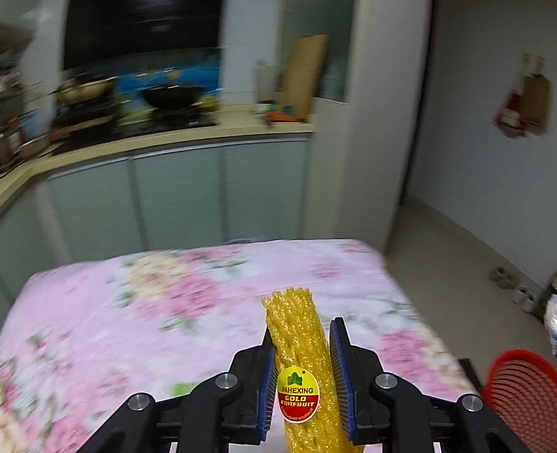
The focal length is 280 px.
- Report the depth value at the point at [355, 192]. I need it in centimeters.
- Around 109.0 cm
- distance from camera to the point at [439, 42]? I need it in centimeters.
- Around 170.4 cm
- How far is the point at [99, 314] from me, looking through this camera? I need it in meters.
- Around 0.333 m
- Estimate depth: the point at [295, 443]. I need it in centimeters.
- Around 7.8 cm
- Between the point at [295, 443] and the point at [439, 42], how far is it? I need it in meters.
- Around 2.634 m
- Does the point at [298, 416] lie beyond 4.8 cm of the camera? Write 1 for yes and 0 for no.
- 1
